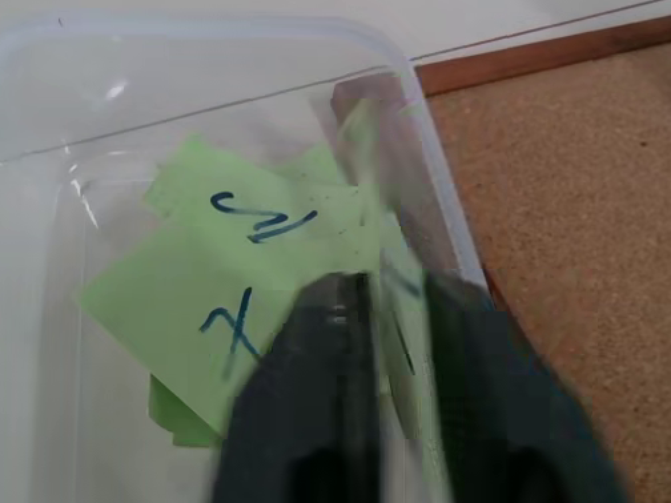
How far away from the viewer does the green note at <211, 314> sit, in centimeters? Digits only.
14
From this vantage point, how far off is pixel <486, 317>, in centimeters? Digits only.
8
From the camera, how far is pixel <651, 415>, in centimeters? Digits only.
19
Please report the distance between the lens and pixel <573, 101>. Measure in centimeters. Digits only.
27
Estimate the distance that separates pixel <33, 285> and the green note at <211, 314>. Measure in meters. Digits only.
0.08
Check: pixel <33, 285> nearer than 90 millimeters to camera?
no
